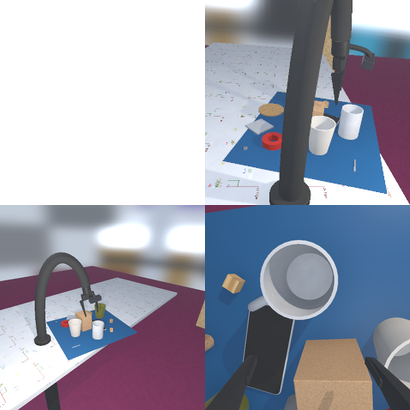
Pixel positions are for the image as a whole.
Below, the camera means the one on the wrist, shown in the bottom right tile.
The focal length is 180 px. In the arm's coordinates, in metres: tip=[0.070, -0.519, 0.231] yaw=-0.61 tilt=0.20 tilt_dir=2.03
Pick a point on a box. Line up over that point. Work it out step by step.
Box: at (332, 377)
Spot straight below the gripper: (320, 313)
Offset right in the image ≈ 0.017 m
Offset up in the image ≈ -0.037 m
Image right, in the arm's axes = (cos(yaw), sin(yaw)) = (cos(-0.61), sin(-0.61)) = (0.820, -0.573)
Image up, in the arm's axes = (-sin(yaw), cos(yaw)) = (0.573, 0.820)
Move = offset right × image right + offset up × image up = 0.017 × (0.820, -0.573) + (-0.037) × (0.573, 0.820) = (-0.007, -0.040) m
New position = tip + move = (0.070, -0.519) + (-0.007, -0.040) = (0.063, -0.559) m
Distance to move = √((-0.007)² + (-0.040)²) = 0.041 m
Already lined up (within 0.02 m)? 0.041 ≥ 0.02, so no
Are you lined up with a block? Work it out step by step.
Block: at (233, 283)
Spot straight below the gripper: (320, 313)
Offset right in the image ≈ -0.117 m
Offset up in the image ≈ 0.040 m
Image right, in the arm's axes = (cos(yaw), sin(yaw)) = (cos(-0.61), sin(-0.61)) = (0.820, -0.573)
Image up, in the arm's axes = (-sin(yaw), cos(yaw)) = (0.573, 0.820)
Move = offset right × image right + offset up × image up = -0.117 × (0.820, -0.573) + 0.040 × (0.573, 0.820) = (-0.073, 0.100) m
New position = tip + move = (0.070, -0.519) + (-0.073, 0.100) = (-0.003, -0.419) m
Distance to move = √((-0.073)² + 0.100²) = 0.124 m
Lined up (within 0.02 m)? 0.124 ≥ 0.02, so no
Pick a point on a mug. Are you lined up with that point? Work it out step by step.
Mug: at (297, 280)
Spot straight below the gripper: (320, 313)
Offset right in the image ≈ -0.032 m
Offset up in the image ≈ 0.045 m
Image right, in the arm's axes = (cos(yaw), sin(yaw)) = (cos(-0.61), sin(-0.61)) = (0.820, -0.573)
Image up, in the arm's axes = (-sin(yaw), cos(yaw)) = (0.573, 0.820)
Move = offset right × image right + offset up × image up = -0.032 × (0.820, -0.573) + 0.045 × (0.573, 0.820) = (0.000, 0.055) m
New position = tip + move = (0.070, -0.519) + (0.000, 0.055) = (0.070, -0.464) m
Distance to move = √(0.000² + 0.055²) = 0.055 m
Lined up (within 0.02 m)? 0.055 ≥ 0.02, so no
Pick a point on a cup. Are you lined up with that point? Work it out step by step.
Cup: at (408, 357)
Spot straight below the gripper: (320, 313)
Offset right in the image ≈ 0.113 m
Offset up in the image ≈ -0.049 m
Image right, in the arm's axes = (cos(yaw), sin(yaw)) = (cos(-0.61), sin(-0.61)) = (0.820, -0.573)
Image up, in the arm's axes = (-sin(yaw), cos(yaw)) = (0.573, 0.820)
Move = offset right × image right + offset up × image up = 0.113 × (0.820, -0.573) + (-0.049) × (0.573, 0.820) = (0.065, -0.105) m
New position = tip + move = (0.070, -0.519) + (0.065, -0.105) = (0.135, -0.624) m
Distance to move = √(0.065² + (-0.105)²) = 0.123 m
Lined up (within 0.02 m)? 0.123 ≥ 0.02, so no
